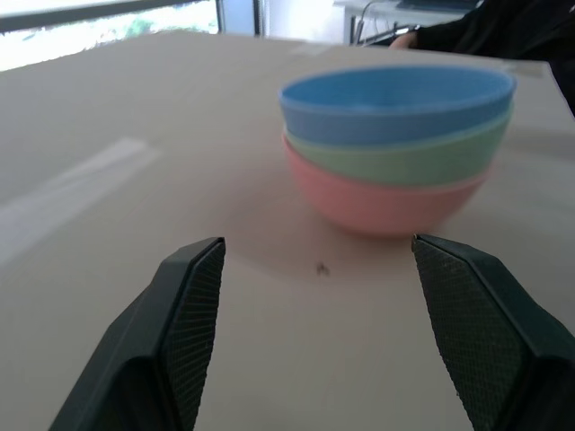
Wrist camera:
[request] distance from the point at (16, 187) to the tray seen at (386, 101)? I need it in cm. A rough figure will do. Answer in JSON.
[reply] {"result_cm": null}
